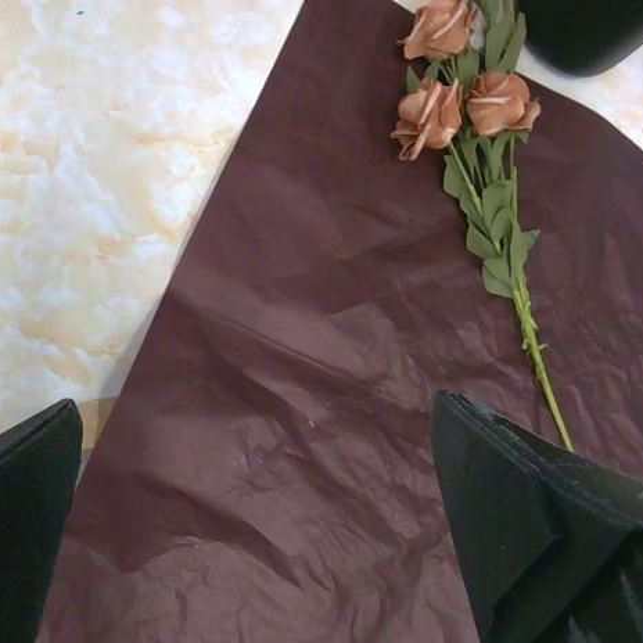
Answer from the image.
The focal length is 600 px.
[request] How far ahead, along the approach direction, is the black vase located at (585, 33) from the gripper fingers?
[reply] Something like 13 inches.
